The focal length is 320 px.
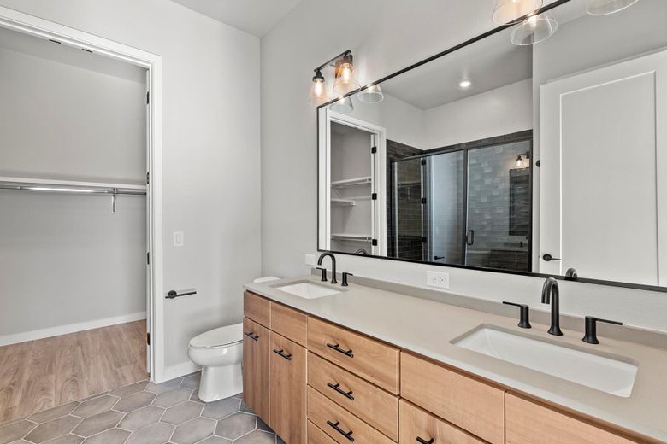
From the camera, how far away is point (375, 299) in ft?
5.31

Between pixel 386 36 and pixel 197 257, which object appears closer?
pixel 386 36

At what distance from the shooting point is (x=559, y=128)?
1.17 m

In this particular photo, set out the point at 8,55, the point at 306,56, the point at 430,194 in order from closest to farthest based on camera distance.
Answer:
the point at 430,194
the point at 306,56
the point at 8,55

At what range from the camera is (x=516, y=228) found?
1270 mm

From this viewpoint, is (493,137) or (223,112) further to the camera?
(223,112)

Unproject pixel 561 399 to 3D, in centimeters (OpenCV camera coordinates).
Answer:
(52, 40, 71)

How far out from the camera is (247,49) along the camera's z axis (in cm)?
302

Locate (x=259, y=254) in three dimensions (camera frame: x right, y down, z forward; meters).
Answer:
(-0.70, 0.31, 3.06)

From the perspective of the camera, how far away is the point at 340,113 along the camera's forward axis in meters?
2.20

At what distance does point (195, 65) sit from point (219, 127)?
0.52 metres

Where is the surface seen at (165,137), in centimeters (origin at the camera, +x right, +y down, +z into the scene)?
(-132, -67, 256)

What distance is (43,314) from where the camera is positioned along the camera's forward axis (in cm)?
337

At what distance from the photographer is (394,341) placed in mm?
1078

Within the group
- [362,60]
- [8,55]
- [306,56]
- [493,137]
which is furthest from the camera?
[8,55]

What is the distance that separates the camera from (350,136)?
213 cm

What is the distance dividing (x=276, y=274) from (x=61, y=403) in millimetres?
1663

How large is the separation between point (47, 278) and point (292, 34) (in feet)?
11.4

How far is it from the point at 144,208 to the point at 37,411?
235cm

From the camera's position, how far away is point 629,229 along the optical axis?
3.33ft

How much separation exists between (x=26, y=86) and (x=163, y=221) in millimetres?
2258

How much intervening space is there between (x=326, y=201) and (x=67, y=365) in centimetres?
265

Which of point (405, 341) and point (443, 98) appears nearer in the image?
point (405, 341)
